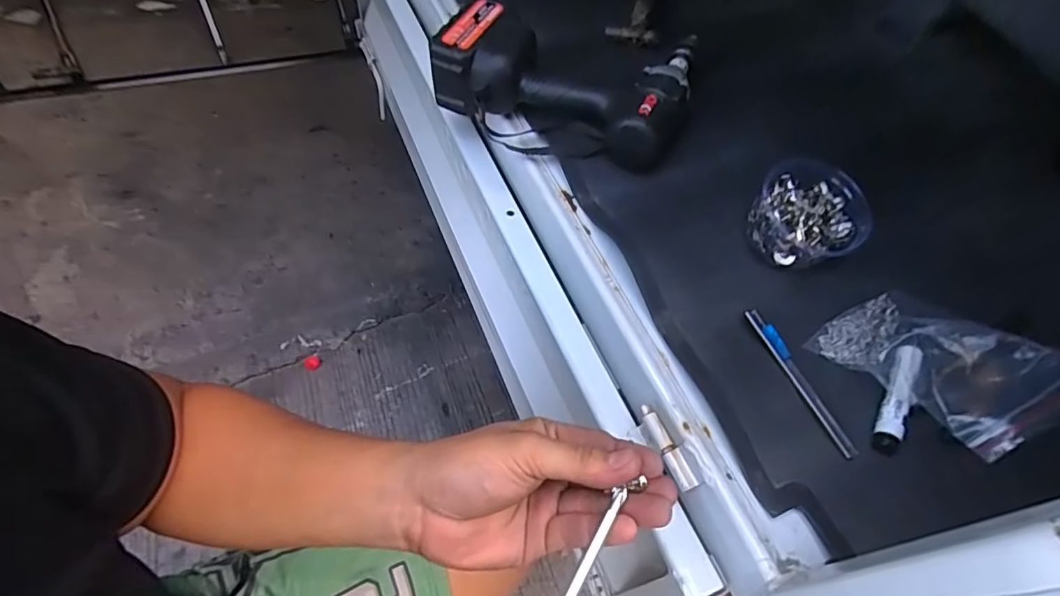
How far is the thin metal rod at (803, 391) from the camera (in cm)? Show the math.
Endpoints: (750, 309), (853, 457)
Physical size ≈ 13.8 cm
Apparent size = sqrt((853 - 750)^2 + (457 - 309)^2) = 180 px
Focal length ≈ 530 px
Depth = focal length * physical size / apparent size = 530 * 13.8 / 180 = 40.6 cm
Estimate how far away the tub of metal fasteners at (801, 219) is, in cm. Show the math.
Endpoints: (746, 218), (872, 218)
Physical size ≈ 10.9 cm
Apparent size = 872 - 746 = 126 px
Depth = focal length * physical size / apparent size = 530 * 10.9 / 126 = 45.8 cm
